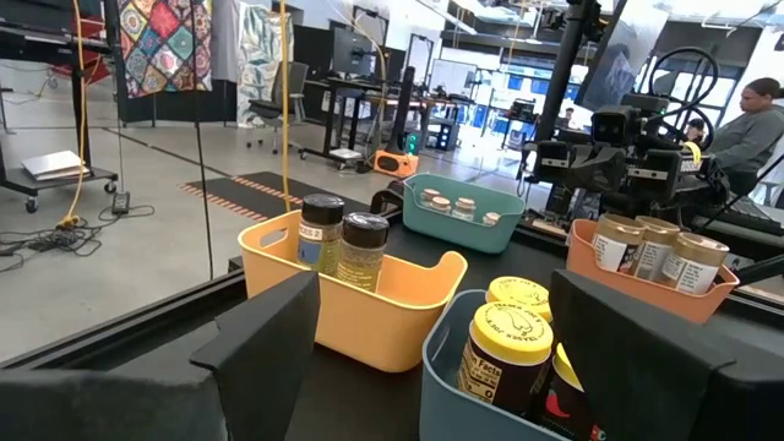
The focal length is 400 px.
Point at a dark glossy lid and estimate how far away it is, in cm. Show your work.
Pixel: (322, 207)
Edge pixels: (302, 206), (342, 212)
Apparent size = √((342 − 302)² + (212 − 206)²) = 40 px
Real size ≈ 4.2 cm
Depth = focal length × real size / apparent size = 400 × 4.2 / 40 = 42.0 cm
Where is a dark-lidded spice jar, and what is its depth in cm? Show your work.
Pixel: (365, 227)
Edge pixels: (339, 246), (382, 255)
Apparent size = √((382 − 339)² + (255 − 246)²) = 44 px
Real size ≈ 4.3 cm
Depth = focal length × real size / apparent size = 400 × 4.3 / 44 = 39.1 cm
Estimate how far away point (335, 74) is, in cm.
420.2
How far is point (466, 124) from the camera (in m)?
5.28
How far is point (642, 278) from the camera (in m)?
0.57
